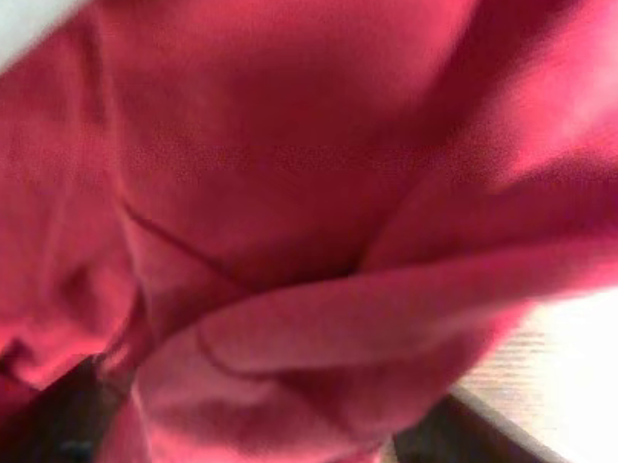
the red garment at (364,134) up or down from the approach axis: up
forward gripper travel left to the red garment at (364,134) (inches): 0.6
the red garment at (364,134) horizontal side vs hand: right
